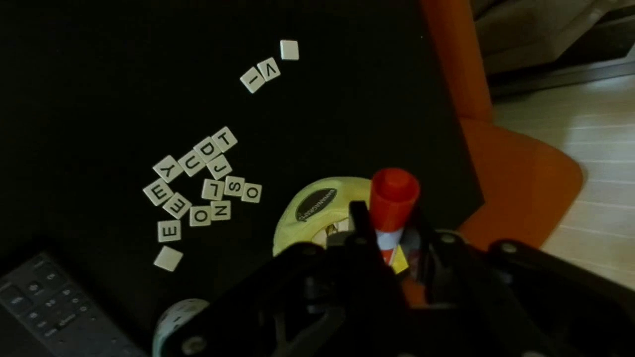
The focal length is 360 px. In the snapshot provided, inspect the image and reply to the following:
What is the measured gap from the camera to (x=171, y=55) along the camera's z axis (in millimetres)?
319

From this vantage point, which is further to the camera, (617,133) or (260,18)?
(617,133)

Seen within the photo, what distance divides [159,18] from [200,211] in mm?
173

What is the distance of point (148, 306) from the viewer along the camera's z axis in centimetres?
32.7

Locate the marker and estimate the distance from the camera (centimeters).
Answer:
(394, 198), 14.9 centimeters

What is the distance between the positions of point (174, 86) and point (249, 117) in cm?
7.3

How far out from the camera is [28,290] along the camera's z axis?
26.8 centimetres

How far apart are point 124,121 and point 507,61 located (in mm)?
1179

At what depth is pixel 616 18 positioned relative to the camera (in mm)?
1196

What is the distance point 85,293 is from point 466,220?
0.482m

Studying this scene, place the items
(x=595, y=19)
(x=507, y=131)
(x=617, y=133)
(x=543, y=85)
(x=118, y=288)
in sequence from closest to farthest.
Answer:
(x=118, y=288) < (x=507, y=131) < (x=617, y=133) < (x=595, y=19) < (x=543, y=85)

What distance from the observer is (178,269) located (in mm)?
337

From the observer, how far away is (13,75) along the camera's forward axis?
0.267 metres

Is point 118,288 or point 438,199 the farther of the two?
point 438,199

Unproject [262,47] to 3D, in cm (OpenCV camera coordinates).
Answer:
(-5.7, -13.2, 35.9)

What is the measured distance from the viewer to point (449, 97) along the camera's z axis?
0.498 m

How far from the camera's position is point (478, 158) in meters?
0.821

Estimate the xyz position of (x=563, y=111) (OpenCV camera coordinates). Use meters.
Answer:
(0.798, -0.228, 1.196)
